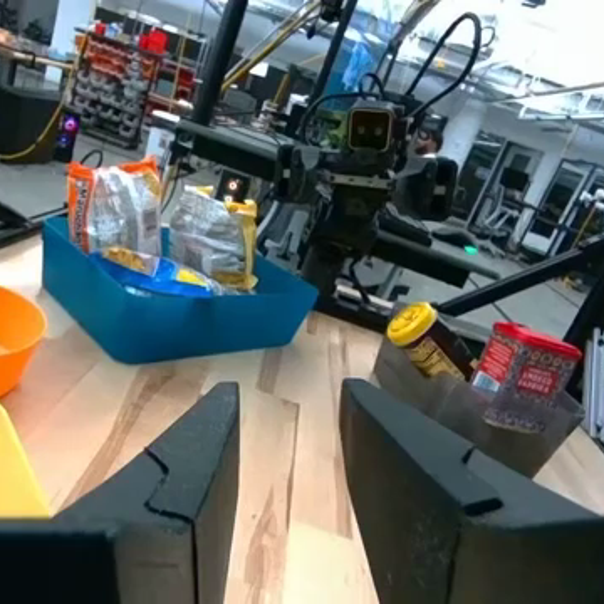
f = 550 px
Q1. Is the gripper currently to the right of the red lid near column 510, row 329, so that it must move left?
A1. No.

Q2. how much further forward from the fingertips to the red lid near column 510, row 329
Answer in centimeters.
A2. The red lid near column 510, row 329 is 32 cm ahead.

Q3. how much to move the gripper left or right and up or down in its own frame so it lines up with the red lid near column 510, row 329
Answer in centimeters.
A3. It's 21 cm right and 12 cm down in the gripper's frame.

